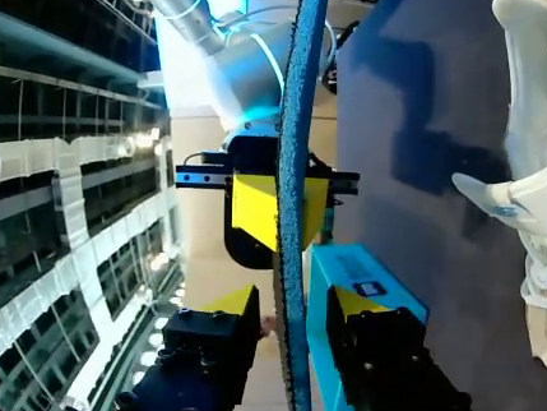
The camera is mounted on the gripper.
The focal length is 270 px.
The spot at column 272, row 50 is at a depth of 304 mm.
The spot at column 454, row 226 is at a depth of 319 mm.
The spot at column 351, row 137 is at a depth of 793 mm.
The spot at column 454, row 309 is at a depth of 301 mm.
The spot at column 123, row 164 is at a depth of 5418 mm.
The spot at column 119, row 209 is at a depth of 5437 mm.
